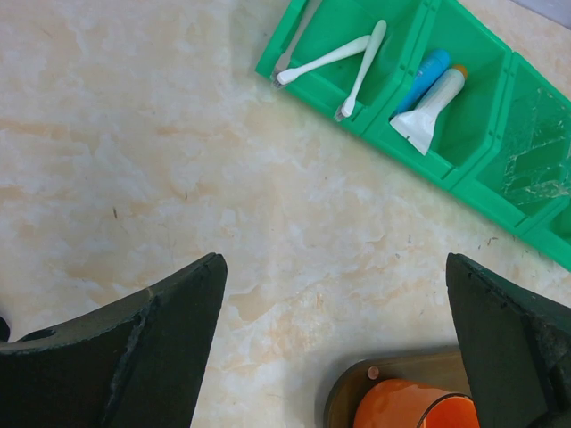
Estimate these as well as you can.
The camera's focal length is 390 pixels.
To centre the orange plastic mug @ (404, 405), which direction would be counterproductive to pan, right or left? -> left
Does the blue tube @ (436, 62) fail to be nearer the lens than the orange plastic mug @ (404, 405)? -> yes
If the goal is to get the orange plastic mug @ (404, 405) nearer the photo's vertical midline, should I tap its left or right side? -> right
If the screen darkens row by row starting at the top, which of the blue tube @ (436, 62) or the orange plastic mug @ (404, 405) goes dark first? -> the blue tube
